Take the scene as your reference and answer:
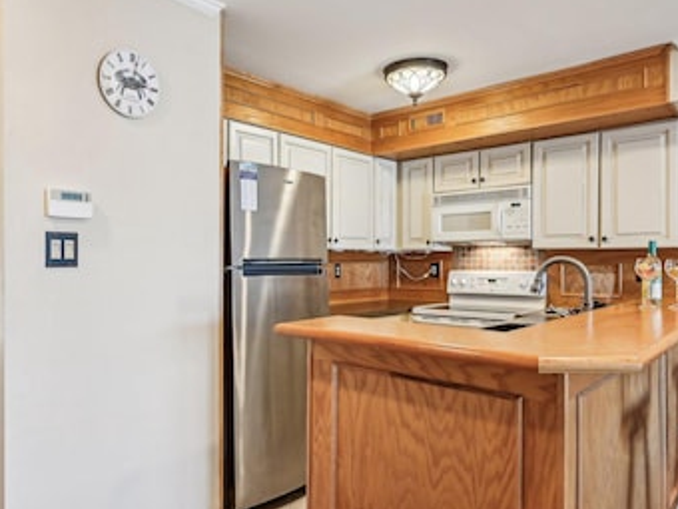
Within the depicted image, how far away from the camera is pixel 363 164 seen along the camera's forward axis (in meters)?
4.18

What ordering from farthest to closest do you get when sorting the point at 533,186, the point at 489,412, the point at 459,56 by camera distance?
1. the point at 533,186
2. the point at 459,56
3. the point at 489,412

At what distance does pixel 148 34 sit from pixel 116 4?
0.16 metres

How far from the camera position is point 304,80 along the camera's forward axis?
11.3ft

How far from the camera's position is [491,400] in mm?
1466

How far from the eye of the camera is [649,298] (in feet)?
9.51

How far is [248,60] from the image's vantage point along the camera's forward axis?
3090mm

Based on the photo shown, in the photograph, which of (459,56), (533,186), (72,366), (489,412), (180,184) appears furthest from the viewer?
(533,186)

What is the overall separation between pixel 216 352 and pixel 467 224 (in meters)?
2.38

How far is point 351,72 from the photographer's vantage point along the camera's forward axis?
3.32m

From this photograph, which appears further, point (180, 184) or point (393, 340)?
point (180, 184)

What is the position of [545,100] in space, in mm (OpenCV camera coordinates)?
(1252, -947, 3483)

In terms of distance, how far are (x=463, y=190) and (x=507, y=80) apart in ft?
2.79

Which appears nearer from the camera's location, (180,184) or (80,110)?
(80,110)

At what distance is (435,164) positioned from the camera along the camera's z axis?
14.0ft

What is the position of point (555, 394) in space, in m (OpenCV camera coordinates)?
(0.52, 0.35, 1.35)

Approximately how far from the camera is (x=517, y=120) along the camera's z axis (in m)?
3.58

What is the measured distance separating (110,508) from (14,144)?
1393mm

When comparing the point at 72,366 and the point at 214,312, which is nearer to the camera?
the point at 72,366

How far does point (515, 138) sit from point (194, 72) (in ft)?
7.78

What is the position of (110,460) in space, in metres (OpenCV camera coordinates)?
(-0.89, 0.80, 1.93)

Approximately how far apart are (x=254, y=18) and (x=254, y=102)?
815 millimetres

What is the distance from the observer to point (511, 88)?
360cm
